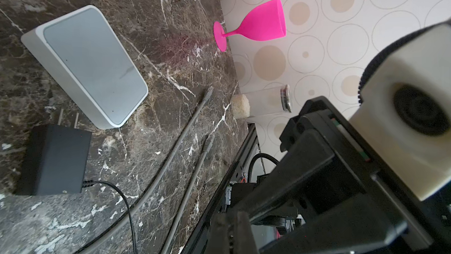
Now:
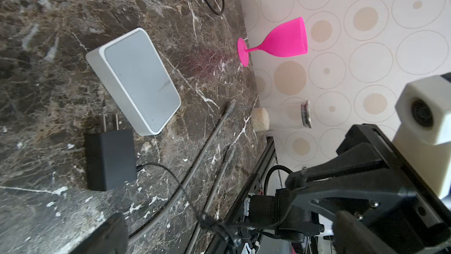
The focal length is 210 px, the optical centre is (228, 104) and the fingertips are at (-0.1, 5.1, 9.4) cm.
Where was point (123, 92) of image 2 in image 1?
[72, 81]
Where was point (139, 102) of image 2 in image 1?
[95, 91]
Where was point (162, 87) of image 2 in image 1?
[124, 73]
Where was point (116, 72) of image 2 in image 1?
[61, 57]
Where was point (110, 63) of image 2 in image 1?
[52, 46]
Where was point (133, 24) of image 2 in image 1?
[84, 2]
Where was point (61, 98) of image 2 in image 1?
out of view
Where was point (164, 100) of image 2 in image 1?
[127, 89]
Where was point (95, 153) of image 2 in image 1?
[36, 155]
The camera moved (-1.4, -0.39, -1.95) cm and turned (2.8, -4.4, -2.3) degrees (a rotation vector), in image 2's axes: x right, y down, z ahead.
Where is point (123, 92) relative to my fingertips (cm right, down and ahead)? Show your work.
Match in image 1: (72, 81)
Lens distortion: small
Corrected for the turn = (72, 81) rotated by (-2.8, 4.4, 2.3) degrees = (97, 87)
Shift in x = 97 - 123 = -26 px
Pixels from centre = 97 - 228 = -131 px
Depth = (focal length × move right - pixels from centre × move ahead) / shift = (210 × (-1.4) - (-131) × (-1.95)) / (-26) = (-294 - 255.45) / (-26) = -549.45 / (-26) = 21.1 cm
Right of the camera = (x - centre x) × depth / focal length = (123 - 228) × 21.1 / 210 = -10.6 cm
Down from the camera = (y - centre y) × depth / focal length = (92 - 104) × 21.1 / 210 = -1.2 cm
From the fingertips = (right, down, depth) - fingertips = (-10.6, -1.2, 21.1) - (-0.1, 5.1, 9.4) = (-10.5, -6.3, 11.7) cm
Between the fingers? no
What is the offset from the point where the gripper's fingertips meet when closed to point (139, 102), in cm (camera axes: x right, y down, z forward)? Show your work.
Match in image 1: (95, 91)
Lens distortion: small
Corrected for the turn = (95, 91) rotated by (-2.8, 4.4, 2.3) degrees = (117, 97)
Shift in x = 117 - 139 = -22 px
Pixels from centre = 117 - 228 = -111 px
Depth = (focal length × move right - pixels from centre × move ahead) / shift = (210 × (-1.4) - (-111) × (-1.95)) / (-22) = (-294 - 216.45) / (-22) = -510.45 / (-22) = 23.2 cm
Right of the camera = (x - centre x) × depth / focal length = (139 - 228) × 23.2 / 210 = -9.8 cm
Down from the camera = (y - centre y) × depth / focal length = (102 - 104) × 23.2 / 210 = -0.2 cm
From the fingertips = (right, down, depth) - fingertips = (-9.8, -0.2, 23.2) - (-0.1, 5.1, 9.4) = (-9.7, -5.3, 13.8) cm
Between the fingers? no
